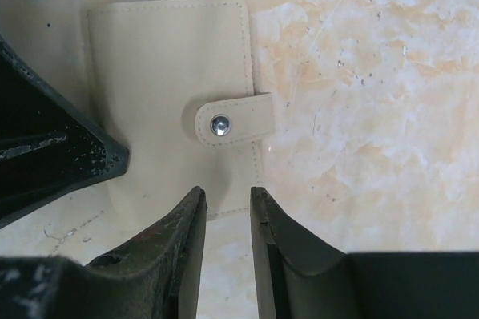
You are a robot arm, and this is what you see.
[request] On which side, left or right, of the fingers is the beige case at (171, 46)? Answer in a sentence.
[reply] To reach the beige case at (171, 46), the hand has to go left.
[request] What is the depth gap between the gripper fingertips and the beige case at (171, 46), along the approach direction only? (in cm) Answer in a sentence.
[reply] The beige case at (171, 46) lies ahead of the gripper tips, along the gripper axis, by 5.5 cm.
